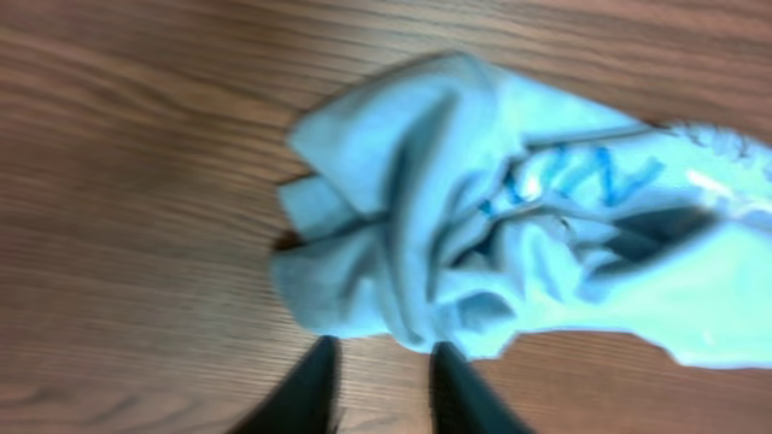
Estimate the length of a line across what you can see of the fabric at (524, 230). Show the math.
Real size ≈ 11.0 cm
Opposite edges: (521, 332), (530, 79)
Size in the image = √((530 - 521)² + (332 - 79)²) = 253 px
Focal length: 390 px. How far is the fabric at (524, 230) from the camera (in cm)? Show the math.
Distance from the camera = focal length × real size / size in the image = 390 × 11.0 / 253 = 17.0 cm
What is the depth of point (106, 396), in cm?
19.6
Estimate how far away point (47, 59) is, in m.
0.14
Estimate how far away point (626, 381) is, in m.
0.25
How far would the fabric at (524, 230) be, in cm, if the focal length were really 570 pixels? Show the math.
Distance from the camera = focal length × real size / size in the image = 570 × 11.0 / 253 = 24.8 cm
